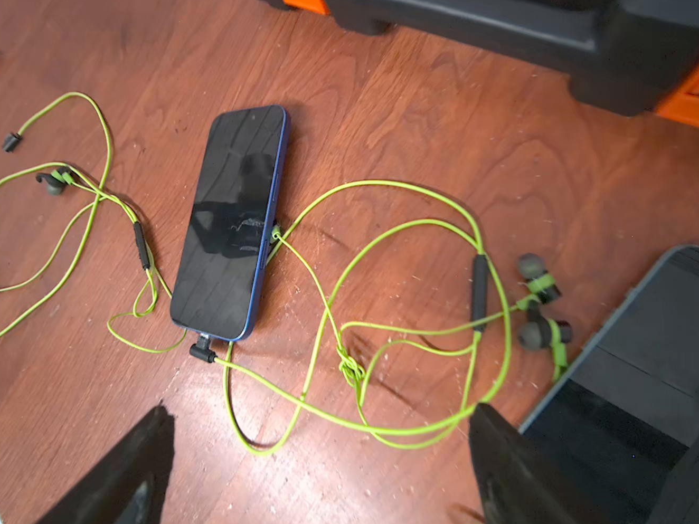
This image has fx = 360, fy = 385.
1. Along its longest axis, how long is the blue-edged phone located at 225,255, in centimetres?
Around 14.3cm
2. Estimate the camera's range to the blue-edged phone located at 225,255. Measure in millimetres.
Around 227mm
